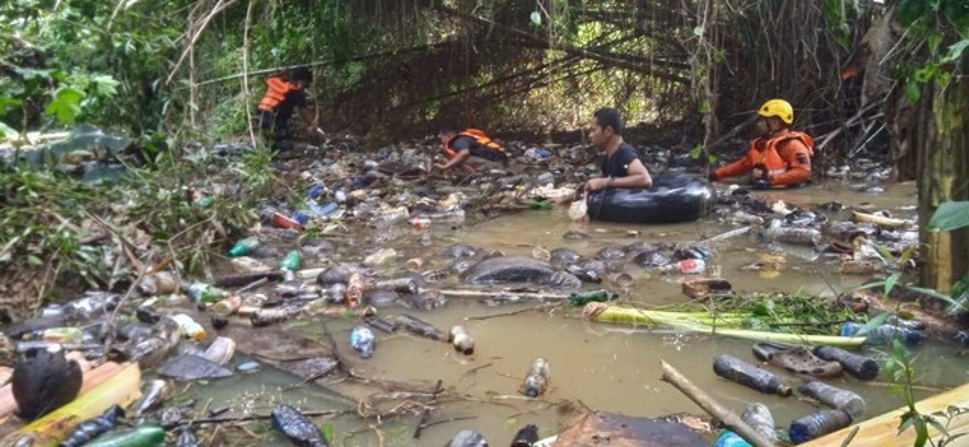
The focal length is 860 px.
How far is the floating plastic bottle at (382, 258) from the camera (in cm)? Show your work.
Edges: (365, 265), (395, 249)
True span ≈ 19.2 cm
Apparent span = √((395 − 365)² + (265 − 249)²) = 34 px
Depth = focal length × true span ÷ apparent span = 860 × 19.2 ÷ 34 = 485.6 cm
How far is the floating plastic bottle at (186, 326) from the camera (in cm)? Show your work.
Edges: (173, 314), (204, 338)
True span ≈ 15.5 cm
Apparent span = √((204 − 173)² + (338 − 314)²) = 39 px
Depth = focal length × true span ÷ apparent span = 860 × 15.5 ÷ 39 = 341.8 cm
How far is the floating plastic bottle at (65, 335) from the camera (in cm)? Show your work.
Edges: (41, 335), (83, 335)
True span ≈ 16.4 cm
Apparent span = 83 − 41 = 42 px
Depth = focal length × true span ÷ apparent span = 860 × 16.4 ÷ 42 = 335.8 cm
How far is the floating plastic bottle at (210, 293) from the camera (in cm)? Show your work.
Edges: (185, 287), (228, 296)
True span ≈ 20.3 cm
Apparent span = √((228 − 185)² + (296 − 287)²) = 44 px
Depth = focal length × true span ÷ apparent span = 860 × 20.3 ÷ 44 = 396.8 cm
